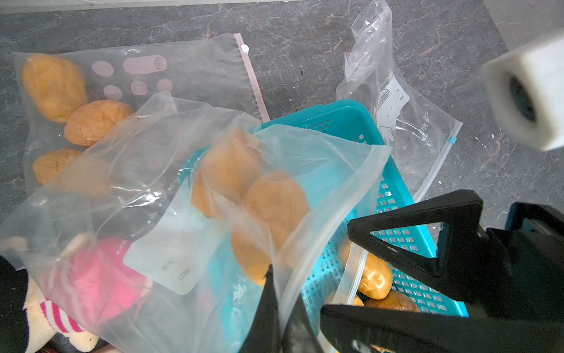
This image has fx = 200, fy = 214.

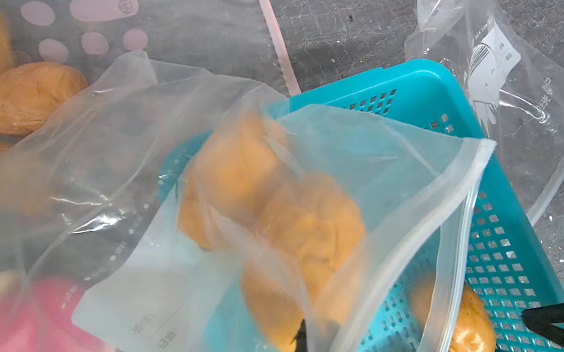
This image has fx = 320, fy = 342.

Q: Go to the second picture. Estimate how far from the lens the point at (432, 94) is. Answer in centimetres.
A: 27.9
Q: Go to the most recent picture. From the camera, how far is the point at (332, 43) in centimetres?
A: 38.7
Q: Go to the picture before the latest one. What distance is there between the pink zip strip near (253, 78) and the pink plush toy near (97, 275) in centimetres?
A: 35.1
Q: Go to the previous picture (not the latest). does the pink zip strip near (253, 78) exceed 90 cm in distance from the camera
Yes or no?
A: no
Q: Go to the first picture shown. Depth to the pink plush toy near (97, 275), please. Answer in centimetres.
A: 22.2
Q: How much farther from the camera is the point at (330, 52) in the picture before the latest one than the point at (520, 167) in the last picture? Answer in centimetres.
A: 6.6
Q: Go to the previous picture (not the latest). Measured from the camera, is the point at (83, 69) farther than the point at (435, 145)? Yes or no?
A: no
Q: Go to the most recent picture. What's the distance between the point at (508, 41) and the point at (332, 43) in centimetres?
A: 23.7
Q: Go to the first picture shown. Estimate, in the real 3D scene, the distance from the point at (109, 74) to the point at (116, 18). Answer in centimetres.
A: 11.6
